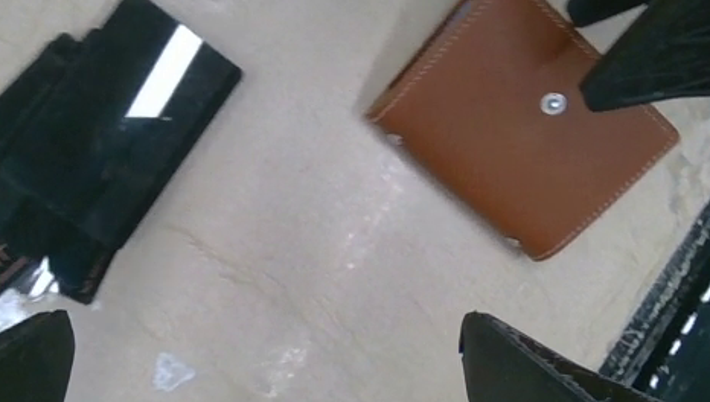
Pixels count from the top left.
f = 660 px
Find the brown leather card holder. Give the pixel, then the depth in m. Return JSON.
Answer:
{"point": [526, 116], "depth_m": 0.274}
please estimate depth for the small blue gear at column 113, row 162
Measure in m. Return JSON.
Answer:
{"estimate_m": null}
